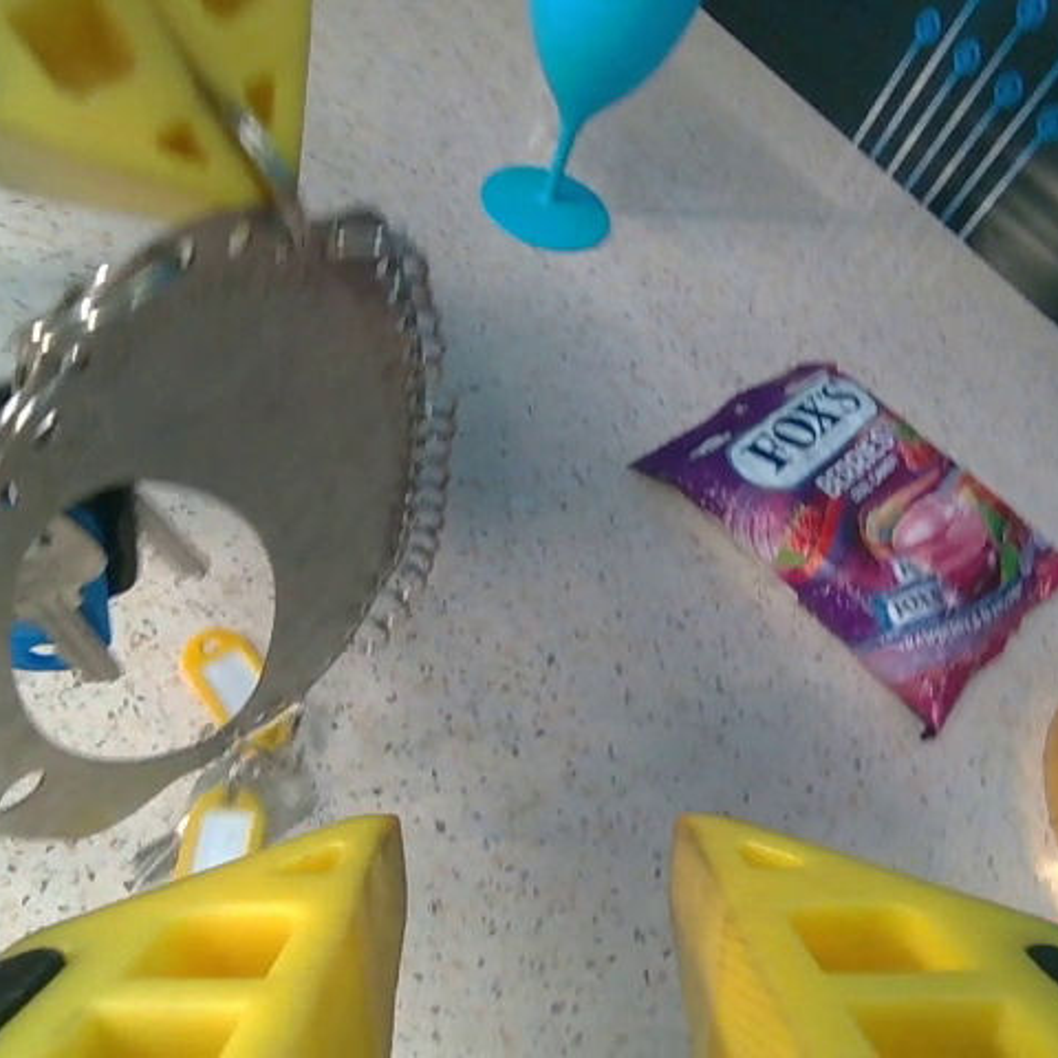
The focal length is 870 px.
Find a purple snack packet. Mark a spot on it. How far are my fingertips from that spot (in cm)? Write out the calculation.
Where the fingertips would meet: pixel (538, 858), depth ≈ 9.3 cm
Purple snack packet: pixel (854, 530), depth ≈ 35.7 cm
Ahead = object depth − fingertip depth = 35.7 − 9.3 = 26.4 cm
Right of the fingertips ≈ 13.5 cm
Down from the fingertips ≈ -3.8 cm
Straight-line distance = √(ahead² + right² + down²) = √(26.4² + 13.5² + (-3.8)²) = 29.9 cm
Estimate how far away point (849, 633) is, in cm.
34.7
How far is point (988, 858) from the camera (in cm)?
31.7
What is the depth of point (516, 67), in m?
0.573
